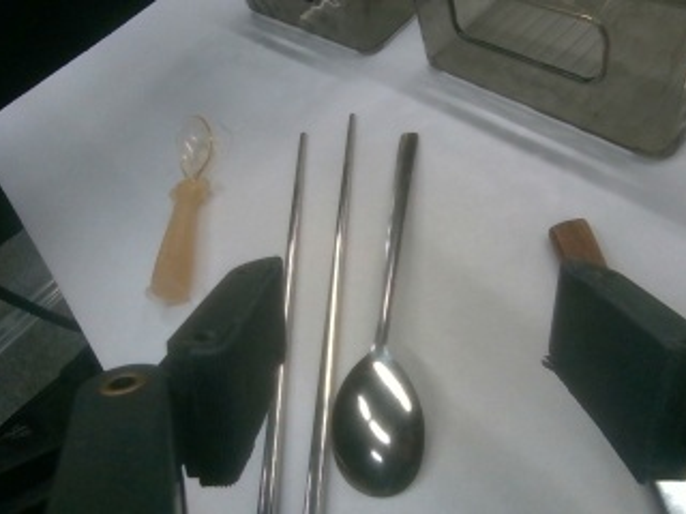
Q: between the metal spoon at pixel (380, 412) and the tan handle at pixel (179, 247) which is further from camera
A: tan handle
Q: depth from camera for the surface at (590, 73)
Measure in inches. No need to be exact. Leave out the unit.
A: 8
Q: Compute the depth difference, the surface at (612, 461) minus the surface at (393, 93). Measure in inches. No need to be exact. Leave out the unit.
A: -5
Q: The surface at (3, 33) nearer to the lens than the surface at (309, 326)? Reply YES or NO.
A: NO
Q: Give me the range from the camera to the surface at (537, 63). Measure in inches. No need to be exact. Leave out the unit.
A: 8
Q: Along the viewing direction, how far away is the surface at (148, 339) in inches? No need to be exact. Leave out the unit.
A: 10
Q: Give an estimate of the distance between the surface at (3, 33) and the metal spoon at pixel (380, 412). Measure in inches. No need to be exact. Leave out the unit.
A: 45
